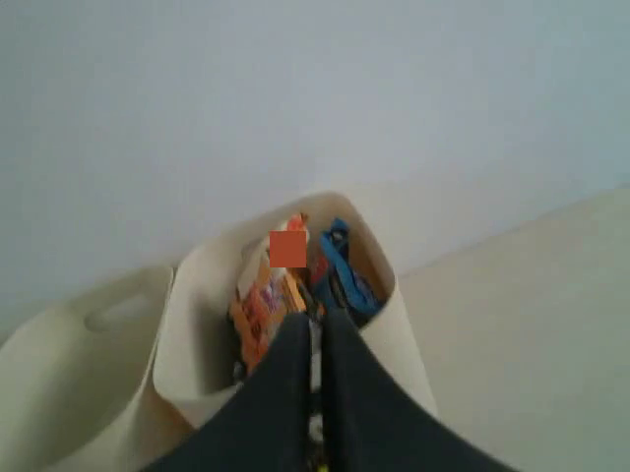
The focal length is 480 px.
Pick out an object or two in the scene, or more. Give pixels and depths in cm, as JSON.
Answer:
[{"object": "circle bin", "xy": [404, 335], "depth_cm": 32.2}]

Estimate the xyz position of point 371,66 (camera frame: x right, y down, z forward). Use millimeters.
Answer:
(54, -139, 449)

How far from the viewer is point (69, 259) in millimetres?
495

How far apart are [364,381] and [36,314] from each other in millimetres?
531

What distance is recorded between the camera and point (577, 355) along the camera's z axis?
386 millimetres

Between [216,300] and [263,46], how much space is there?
245 mm

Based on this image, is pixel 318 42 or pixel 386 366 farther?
pixel 318 42

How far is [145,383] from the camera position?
0.327 m

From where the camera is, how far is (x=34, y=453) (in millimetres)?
419

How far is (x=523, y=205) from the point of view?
21.12 inches

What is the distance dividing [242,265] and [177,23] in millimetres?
237

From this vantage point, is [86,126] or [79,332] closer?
[86,126]

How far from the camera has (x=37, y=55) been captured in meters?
0.409

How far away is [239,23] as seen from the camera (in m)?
0.418

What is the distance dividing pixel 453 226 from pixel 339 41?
0.776ft

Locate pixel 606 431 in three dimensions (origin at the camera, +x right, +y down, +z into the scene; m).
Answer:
(0.196, 0.144, 0.327)

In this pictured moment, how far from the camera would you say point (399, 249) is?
0.542 m
